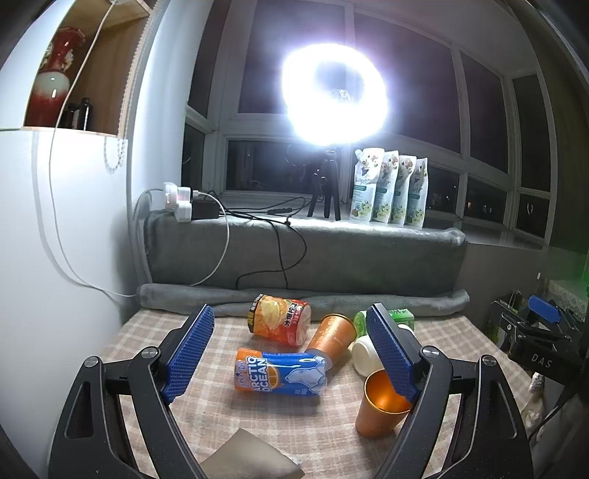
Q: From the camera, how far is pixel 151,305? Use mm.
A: around 424 mm
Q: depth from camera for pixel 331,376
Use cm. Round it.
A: around 32 cm
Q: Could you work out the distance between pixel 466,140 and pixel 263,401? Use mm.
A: around 1792 mm
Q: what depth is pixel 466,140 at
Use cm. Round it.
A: around 110 cm
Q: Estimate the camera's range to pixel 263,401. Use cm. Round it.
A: around 26 cm
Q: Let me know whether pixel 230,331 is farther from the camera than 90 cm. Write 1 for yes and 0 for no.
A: 0
